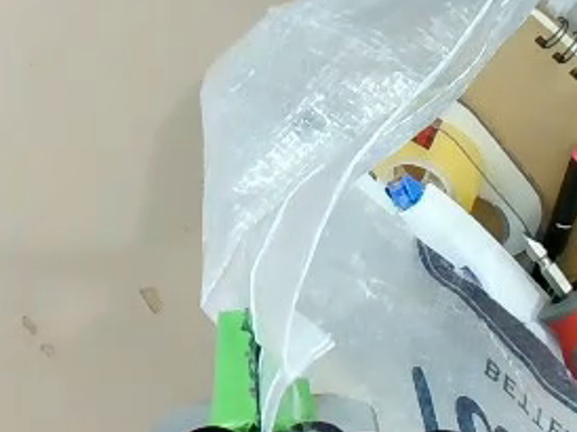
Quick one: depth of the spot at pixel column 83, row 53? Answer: Roughly 359 mm from the viewpoint.
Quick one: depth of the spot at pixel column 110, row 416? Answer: Roughly 348 mm from the viewpoint.
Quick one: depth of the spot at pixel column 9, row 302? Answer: Roughly 347 mm from the viewpoint.
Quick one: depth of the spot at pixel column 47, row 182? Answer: Roughly 353 mm from the viewpoint.
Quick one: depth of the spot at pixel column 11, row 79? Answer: Roughly 354 mm from the viewpoint.
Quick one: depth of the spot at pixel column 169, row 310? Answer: Roughly 355 mm from the viewpoint.
